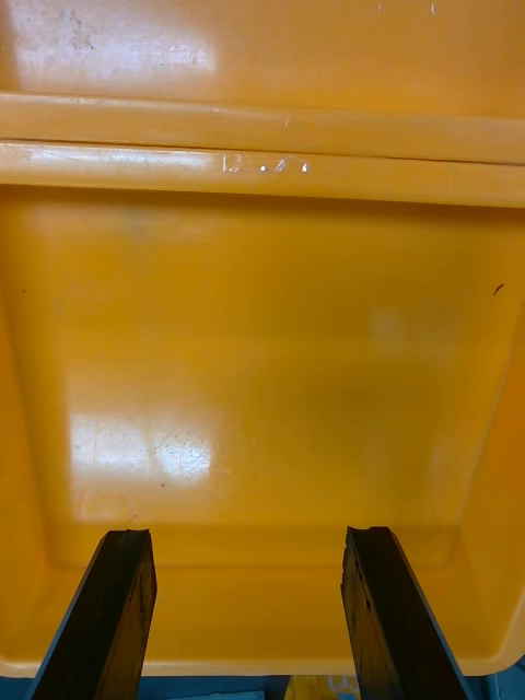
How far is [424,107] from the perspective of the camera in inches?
8.23

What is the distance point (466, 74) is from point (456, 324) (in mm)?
129

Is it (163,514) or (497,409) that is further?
(163,514)

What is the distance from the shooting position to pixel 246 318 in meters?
0.25

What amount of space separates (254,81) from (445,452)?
0.826 ft

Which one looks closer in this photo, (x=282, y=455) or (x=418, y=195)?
(x=418, y=195)

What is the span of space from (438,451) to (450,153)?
20.0 centimetres

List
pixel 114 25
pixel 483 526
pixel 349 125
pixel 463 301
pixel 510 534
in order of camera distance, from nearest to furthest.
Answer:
pixel 349 125 → pixel 114 25 → pixel 463 301 → pixel 510 534 → pixel 483 526

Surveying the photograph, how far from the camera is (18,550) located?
0.919ft

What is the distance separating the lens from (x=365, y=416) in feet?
0.90

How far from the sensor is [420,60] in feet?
0.66

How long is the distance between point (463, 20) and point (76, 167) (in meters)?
0.19

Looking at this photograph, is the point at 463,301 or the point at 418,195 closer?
the point at 418,195

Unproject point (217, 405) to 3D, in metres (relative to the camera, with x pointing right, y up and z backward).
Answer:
(-0.022, -0.041, -0.268)

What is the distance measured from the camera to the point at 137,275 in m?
0.23

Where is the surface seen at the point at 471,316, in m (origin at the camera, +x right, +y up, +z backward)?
(0.129, 0.013, -0.251)

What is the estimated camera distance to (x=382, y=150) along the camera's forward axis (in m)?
0.16

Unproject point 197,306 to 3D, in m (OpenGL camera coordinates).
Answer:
(-0.031, 0.018, -0.243)

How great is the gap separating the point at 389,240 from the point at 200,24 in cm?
13.8

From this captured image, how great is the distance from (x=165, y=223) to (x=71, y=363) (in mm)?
101

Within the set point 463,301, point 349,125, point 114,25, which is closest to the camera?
point 349,125

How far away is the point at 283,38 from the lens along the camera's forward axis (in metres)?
0.20

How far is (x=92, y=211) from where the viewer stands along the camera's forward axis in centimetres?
22.1
